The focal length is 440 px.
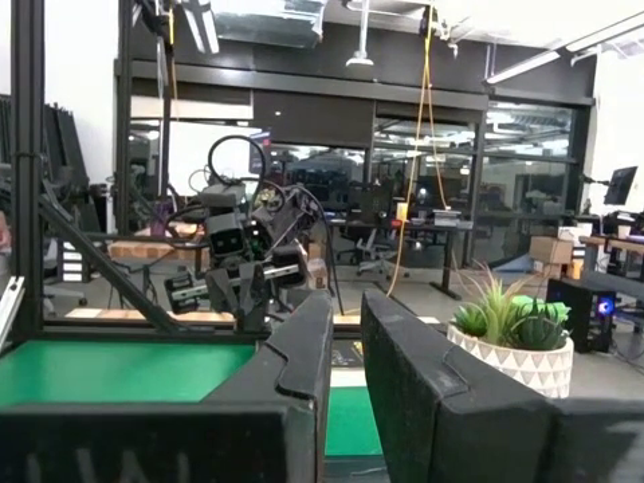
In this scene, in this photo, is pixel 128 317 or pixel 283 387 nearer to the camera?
pixel 283 387

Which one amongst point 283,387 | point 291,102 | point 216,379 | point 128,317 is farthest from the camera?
point 291,102

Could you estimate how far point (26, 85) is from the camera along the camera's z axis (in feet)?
2.12

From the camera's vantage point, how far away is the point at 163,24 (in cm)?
230.3

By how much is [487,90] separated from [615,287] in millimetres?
2750

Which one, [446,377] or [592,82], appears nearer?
[446,377]

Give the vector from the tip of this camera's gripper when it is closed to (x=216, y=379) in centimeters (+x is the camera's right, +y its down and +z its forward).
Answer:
(-15.4, 17.2, 49.4)

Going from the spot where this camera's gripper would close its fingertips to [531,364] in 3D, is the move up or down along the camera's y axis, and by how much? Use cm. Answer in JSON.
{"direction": "down", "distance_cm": 10.5}

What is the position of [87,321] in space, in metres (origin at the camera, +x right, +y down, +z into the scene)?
(-0.416, 0.142, 0.768)

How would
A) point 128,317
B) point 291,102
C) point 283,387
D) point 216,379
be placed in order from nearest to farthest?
1. point 283,387
2. point 216,379
3. point 128,317
4. point 291,102

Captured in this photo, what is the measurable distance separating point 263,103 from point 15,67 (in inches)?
173.77

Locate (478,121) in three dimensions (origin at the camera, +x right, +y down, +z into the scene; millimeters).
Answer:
(1813, -1393, 5107)

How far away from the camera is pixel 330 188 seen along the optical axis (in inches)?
195.81

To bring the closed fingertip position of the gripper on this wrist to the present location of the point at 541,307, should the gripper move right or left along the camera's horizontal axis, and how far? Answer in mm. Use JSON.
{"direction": "right", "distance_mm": 224}

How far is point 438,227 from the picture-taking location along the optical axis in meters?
4.66

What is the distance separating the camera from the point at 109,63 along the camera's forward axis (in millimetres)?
3504

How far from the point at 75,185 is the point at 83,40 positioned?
6.857 ft

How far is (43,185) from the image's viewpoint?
68.0cm

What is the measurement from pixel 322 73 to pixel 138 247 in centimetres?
374.0

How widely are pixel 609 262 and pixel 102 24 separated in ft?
14.93

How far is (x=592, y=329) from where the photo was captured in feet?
10.81

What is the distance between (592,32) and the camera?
451.9 centimetres

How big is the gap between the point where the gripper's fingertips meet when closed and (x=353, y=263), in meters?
4.86

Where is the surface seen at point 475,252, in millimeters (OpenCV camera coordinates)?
(1825, 135, 5247)

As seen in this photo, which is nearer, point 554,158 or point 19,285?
point 19,285

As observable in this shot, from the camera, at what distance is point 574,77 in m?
5.20

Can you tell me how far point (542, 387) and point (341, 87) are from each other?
4856 mm
